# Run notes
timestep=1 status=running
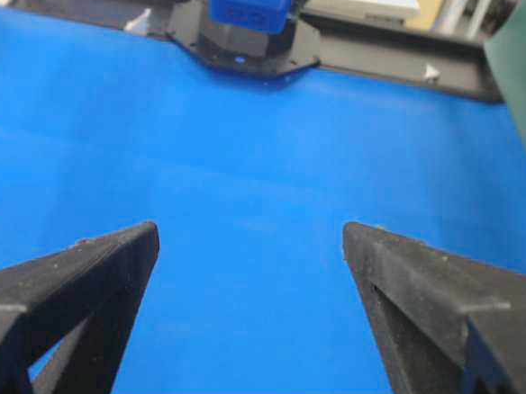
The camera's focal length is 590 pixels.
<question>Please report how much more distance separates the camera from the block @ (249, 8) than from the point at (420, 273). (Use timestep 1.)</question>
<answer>~185 millimeters</answer>
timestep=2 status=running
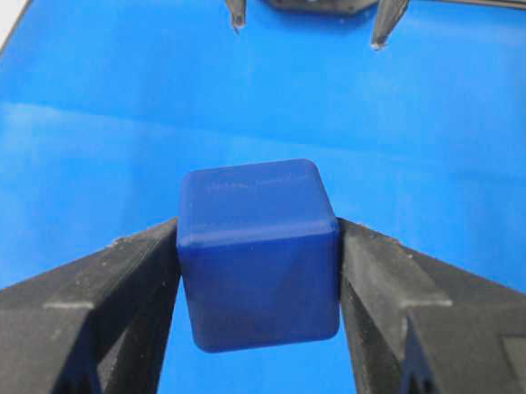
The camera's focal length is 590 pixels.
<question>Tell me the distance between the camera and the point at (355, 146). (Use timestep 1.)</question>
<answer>~654 millimeters</answer>
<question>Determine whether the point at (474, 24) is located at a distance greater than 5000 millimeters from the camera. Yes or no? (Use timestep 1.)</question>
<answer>no</answer>
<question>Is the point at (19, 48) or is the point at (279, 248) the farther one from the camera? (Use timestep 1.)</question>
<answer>the point at (19, 48)</answer>
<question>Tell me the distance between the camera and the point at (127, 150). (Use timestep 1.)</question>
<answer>~572 millimeters</answer>
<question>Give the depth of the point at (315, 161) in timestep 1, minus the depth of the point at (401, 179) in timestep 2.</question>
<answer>97 millimeters</answer>
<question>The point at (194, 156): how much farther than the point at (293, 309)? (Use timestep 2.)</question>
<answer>~381 millimeters</answer>
